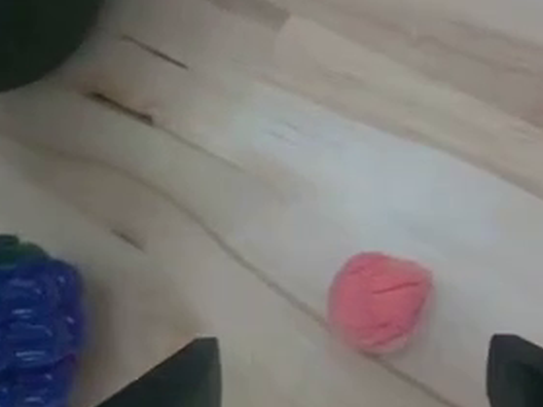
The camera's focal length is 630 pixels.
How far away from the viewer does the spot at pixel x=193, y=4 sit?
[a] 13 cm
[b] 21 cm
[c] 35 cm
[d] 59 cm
[b] 21 cm
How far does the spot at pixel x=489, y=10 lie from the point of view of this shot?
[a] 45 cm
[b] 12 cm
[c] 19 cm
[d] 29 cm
[c] 19 cm
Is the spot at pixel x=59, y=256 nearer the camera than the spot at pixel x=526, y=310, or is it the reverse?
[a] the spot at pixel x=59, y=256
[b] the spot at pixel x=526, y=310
[b] the spot at pixel x=526, y=310
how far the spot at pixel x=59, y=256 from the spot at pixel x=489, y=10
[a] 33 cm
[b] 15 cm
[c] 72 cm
[b] 15 cm
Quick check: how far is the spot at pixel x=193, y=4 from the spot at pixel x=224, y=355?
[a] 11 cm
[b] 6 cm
[a] 11 cm
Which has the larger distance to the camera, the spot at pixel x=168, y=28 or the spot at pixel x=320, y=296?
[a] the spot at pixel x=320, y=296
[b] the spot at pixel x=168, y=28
[b] the spot at pixel x=168, y=28
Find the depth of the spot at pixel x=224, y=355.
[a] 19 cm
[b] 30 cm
[a] 19 cm
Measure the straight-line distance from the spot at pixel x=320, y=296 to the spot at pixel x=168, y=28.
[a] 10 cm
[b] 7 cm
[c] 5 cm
[a] 10 cm
